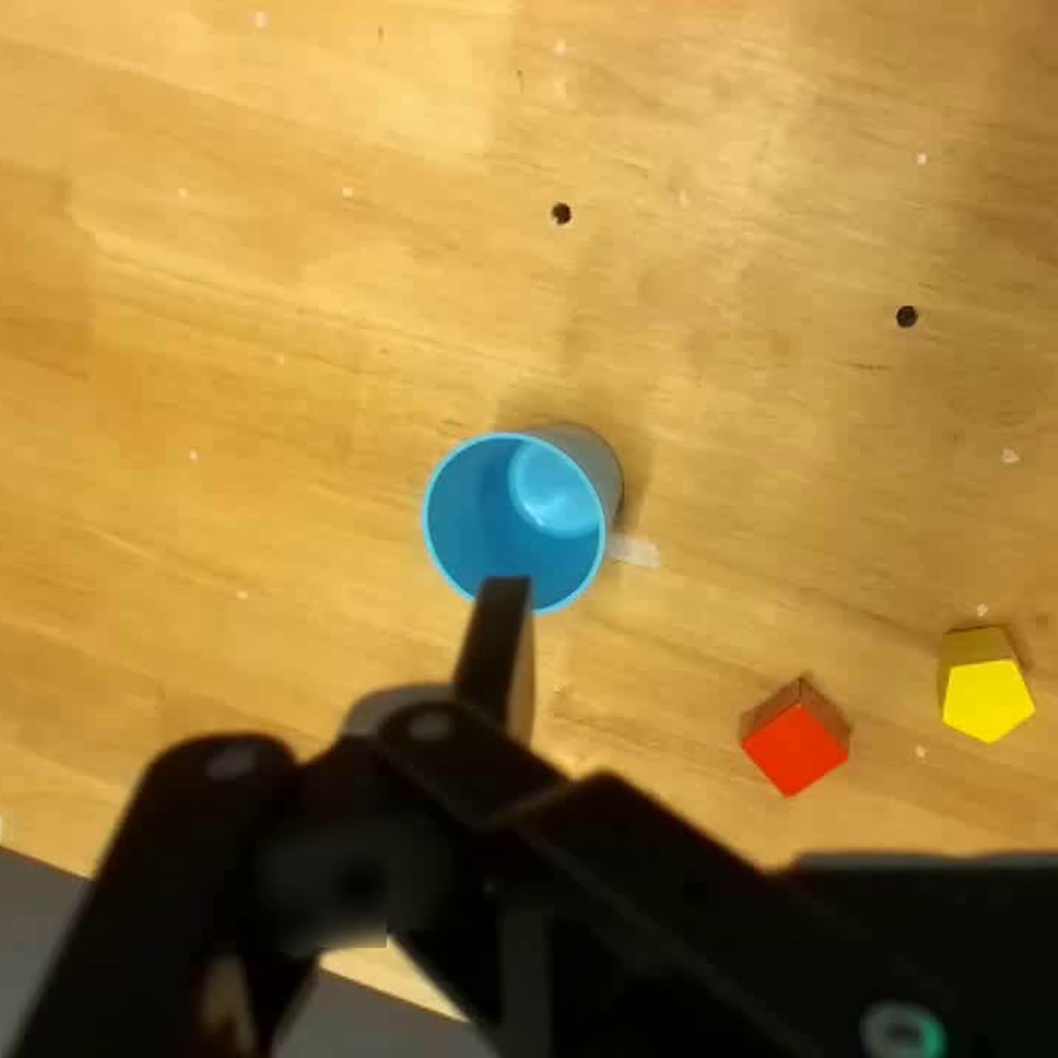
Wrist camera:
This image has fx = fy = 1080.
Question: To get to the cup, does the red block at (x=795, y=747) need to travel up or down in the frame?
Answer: Up.

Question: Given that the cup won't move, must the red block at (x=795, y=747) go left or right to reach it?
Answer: Left.

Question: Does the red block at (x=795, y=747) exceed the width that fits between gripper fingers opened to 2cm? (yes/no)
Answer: Yes.

